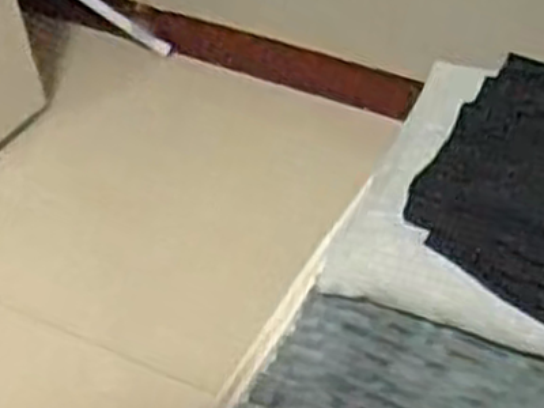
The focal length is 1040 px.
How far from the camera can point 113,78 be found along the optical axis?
7.158ft

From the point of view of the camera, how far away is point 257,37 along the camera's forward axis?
2012 millimetres

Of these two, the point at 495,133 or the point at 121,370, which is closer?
the point at 495,133

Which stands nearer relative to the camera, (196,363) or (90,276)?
(196,363)

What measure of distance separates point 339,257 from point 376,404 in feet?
0.482

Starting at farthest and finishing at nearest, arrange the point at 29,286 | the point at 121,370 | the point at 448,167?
the point at 29,286
the point at 121,370
the point at 448,167

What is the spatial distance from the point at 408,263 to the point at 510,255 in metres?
0.089

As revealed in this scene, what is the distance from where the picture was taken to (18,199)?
1899 millimetres

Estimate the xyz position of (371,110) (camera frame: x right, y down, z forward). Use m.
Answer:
(0.189, -0.175, 1.952)

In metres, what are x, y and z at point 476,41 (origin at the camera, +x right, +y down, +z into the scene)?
(0.348, -0.277, 1.756)

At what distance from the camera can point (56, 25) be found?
2.187 metres

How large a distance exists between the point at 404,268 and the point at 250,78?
121.2 centimetres

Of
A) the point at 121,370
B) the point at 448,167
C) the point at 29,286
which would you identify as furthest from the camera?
the point at 29,286

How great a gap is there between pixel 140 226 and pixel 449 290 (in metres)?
1.108

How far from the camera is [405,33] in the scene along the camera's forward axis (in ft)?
6.031

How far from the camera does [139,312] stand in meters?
1.717

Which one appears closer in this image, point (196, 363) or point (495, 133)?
point (495, 133)

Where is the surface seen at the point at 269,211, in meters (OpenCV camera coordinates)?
(-0.003, 0.014, 1.936)

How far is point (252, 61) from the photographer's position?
2.049m

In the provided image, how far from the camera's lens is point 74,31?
217.2 cm

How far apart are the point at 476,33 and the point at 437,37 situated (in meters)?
0.077

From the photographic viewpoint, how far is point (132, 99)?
2157mm
